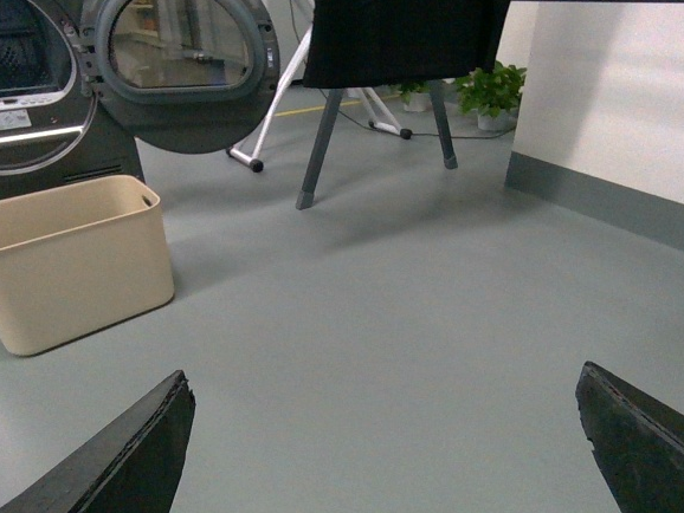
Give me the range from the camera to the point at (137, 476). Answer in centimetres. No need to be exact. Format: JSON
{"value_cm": 8}
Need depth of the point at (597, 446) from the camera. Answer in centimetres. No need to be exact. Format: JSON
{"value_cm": 9}
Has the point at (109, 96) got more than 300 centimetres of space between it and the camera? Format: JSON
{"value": false}
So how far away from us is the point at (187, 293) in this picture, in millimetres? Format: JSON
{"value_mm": 1075}
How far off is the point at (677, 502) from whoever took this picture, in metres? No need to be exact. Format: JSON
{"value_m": 0.07}
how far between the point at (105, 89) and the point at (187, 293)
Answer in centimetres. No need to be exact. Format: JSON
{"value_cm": 54}
